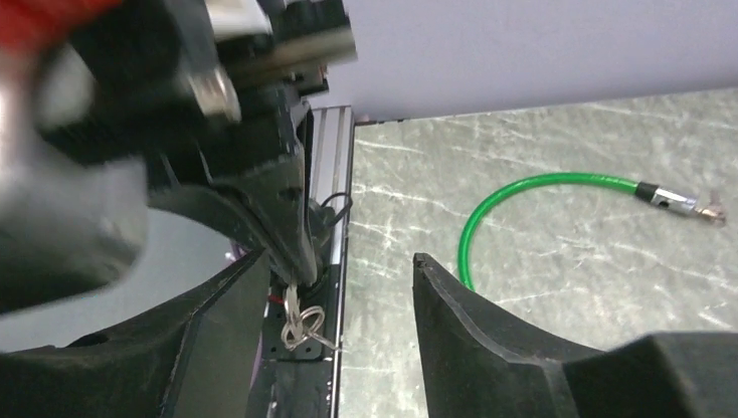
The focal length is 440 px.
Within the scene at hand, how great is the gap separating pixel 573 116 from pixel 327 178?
0.356 meters

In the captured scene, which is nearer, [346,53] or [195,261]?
[346,53]

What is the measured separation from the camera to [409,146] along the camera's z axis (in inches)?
24.85

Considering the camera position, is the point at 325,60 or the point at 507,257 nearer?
the point at 325,60

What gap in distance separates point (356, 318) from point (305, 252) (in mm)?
337

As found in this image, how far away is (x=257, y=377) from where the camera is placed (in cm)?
47.0

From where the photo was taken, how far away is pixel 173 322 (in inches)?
3.32

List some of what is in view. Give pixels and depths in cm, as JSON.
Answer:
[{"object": "thin silvery metal key", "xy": [305, 325], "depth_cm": 49.3}]

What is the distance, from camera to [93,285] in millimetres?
57

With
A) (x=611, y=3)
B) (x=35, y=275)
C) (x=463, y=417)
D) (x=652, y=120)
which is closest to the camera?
(x=35, y=275)

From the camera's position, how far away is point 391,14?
557 millimetres

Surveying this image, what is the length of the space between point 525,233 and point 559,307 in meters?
0.095

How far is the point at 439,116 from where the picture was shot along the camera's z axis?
698mm

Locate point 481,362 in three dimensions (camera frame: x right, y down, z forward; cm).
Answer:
(1.7, 2.3, 6.7)

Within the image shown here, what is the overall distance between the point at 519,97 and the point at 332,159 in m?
0.298

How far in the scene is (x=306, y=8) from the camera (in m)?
0.099

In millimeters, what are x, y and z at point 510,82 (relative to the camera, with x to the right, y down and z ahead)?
(206, -184, 641)

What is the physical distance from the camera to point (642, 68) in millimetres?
619
